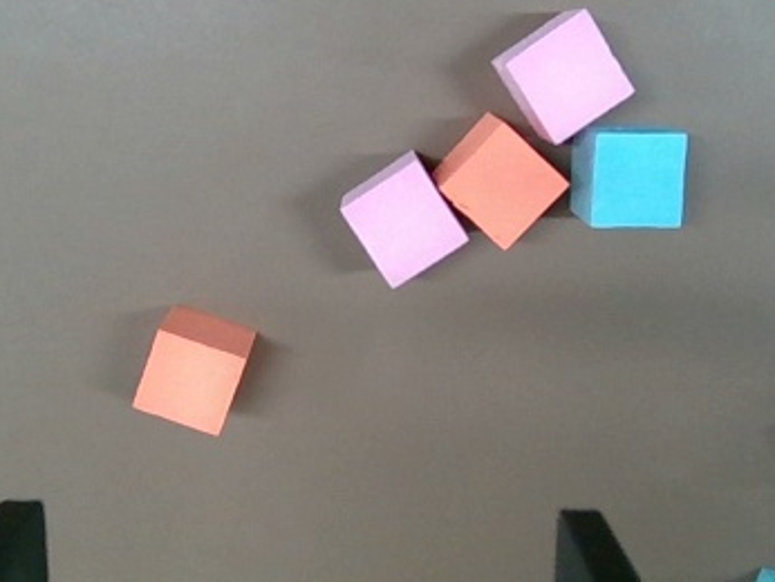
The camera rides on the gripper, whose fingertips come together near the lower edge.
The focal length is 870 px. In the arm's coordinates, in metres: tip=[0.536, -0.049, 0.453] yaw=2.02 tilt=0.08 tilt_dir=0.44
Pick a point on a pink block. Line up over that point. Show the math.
Pink block: at (561, 72)
Spot straight below the gripper: (340, 216)
Error right in the picture ≈ 0.139 m
Error up in the picture ≈ 0.088 m
Picture right, in the arm's axes = (cos(yaw), sin(yaw)) = (cos(2.02), sin(2.02)) = (-0.434, 0.901)
Picture up, in the arm's axes = (-sin(yaw), cos(yaw)) = (-0.901, -0.434)
Move = error right * picture right + error up * picture up = 0.139 * (-0.434, 0.901) + 0.088 * (-0.901, -0.434) = (-0.140, 0.087) m
Target = tip + move = (0.536, -0.049) + (-0.140, 0.087) = (0.396, 0.038) m
Length of the move = sqrt((-0.140)^2 + 0.087^2) = 0.165 m
Lined up before the move (within 0.02 m)? 0.165 >= 0.02, so no
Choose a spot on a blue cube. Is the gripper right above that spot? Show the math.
Blue cube: at (630, 171)
Spot straight below the gripper: (340, 216)
Error right in the picture ≈ 0.185 m
Error up in the picture ≈ 0.025 m
Picture right, in the arm's axes = (cos(yaw), sin(yaw)) = (cos(2.02), sin(2.02)) = (-0.434, 0.901)
Picture up, in the arm's axes = (-sin(yaw), cos(yaw)) = (-0.901, -0.434)
Move = error right * picture right + error up * picture up = 0.185 * (-0.434, 0.901) + 0.025 * (-0.901, -0.434) = (-0.103, 0.156) m
Target = tip + move = (0.536, -0.049) + (-0.103, 0.156) = (0.433, 0.107) m
Length of the move = sqrt((-0.103)^2 + 0.156^2) = 0.187 m
Lined up (within 0.02 m)? 0.187 >= 0.02, so no
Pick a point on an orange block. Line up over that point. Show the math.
Orange block: at (491, 177)
Spot straight below the gripper: (340, 216)
Error right in the picture ≈ 0.096 m
Error up in the picture ≈ 0.024 m
Picture right, in the arm's axes = (cos(yaw), sin(yaw)) = (cos(2.02), sin(2.02)) = (-0.434, 0.901)
Picture up, in the arm's axes = (-sin(yaw), cos(yaw)) = (-0.901, -0.434)
Move = error right * picture right + error up * picture up = 0.096 * (-0.434, 0.901) + 0.024 * (-0.901, -0.434) = (-0.063, 0.076) m
Target = tip + move = (0.536, -0.049) + (-0.063, 0.076) = (0.473, 0.027) m
Length of the move = sqrt((-0.063)^2 + 0.076^2) = 0.099 m
Lined up before the move (within 0.02 m)? 0.099 >= 0.02, so no
